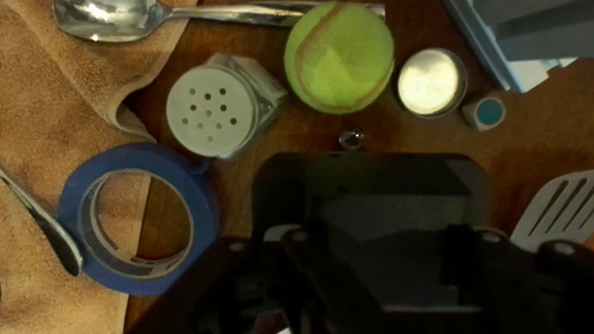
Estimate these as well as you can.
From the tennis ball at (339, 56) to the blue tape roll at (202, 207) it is 14.0 cm.
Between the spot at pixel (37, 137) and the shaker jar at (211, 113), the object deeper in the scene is the spot at pixel (37, 137).
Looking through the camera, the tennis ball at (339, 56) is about 20.9 cm away.
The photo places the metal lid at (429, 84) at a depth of 27.3 cm.
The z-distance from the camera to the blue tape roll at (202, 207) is 28.0 cm.
